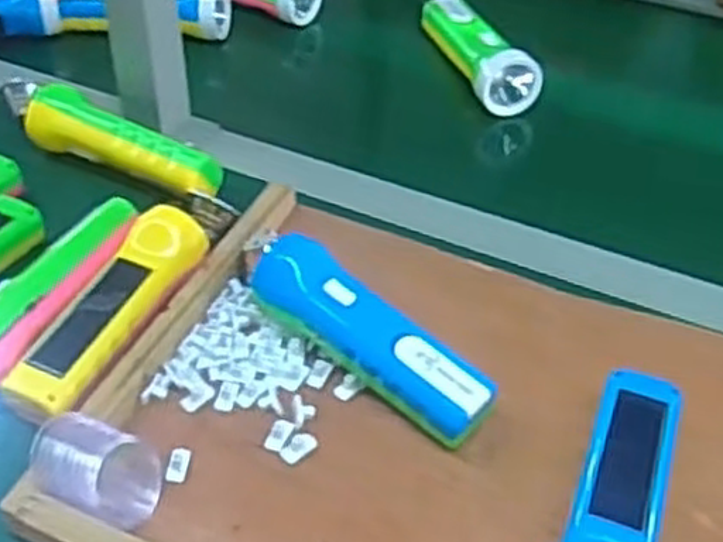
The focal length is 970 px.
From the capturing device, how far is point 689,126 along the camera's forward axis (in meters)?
1.022

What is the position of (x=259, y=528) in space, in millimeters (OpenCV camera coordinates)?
(-54, 134, 513)

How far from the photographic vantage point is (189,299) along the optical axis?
0.608 m

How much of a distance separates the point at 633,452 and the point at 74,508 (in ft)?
0.944

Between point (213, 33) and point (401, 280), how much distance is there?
362mm

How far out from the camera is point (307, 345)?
0.591 m

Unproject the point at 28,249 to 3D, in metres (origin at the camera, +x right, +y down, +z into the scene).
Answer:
(-0.223, -0.015, 0.646)

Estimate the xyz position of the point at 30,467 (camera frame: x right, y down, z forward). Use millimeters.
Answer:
(-173, 102, 509)

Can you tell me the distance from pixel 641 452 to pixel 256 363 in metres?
0.224

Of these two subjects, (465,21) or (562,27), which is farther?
(562,27)

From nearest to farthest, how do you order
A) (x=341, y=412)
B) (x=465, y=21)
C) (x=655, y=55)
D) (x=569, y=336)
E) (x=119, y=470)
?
(x=119, y=470) → (x=341, y=412) → (x=569, y=336) → (x=465, y=21) → (x=655, y=55)

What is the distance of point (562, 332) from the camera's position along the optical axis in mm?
626

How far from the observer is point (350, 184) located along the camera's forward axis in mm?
745

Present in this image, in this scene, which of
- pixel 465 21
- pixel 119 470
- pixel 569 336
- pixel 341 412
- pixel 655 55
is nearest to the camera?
pixel 119 470

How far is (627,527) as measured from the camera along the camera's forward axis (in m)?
0.476

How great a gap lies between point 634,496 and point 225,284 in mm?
278

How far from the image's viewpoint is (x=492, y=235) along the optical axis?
27.82 inches

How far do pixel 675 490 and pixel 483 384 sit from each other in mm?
115

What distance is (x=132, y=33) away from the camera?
0.706m

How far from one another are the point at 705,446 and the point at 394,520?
0.180 metres

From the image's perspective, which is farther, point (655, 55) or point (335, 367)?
point (655, 55)

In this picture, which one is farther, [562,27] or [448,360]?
[562,27]

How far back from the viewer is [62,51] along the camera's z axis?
91.8cm
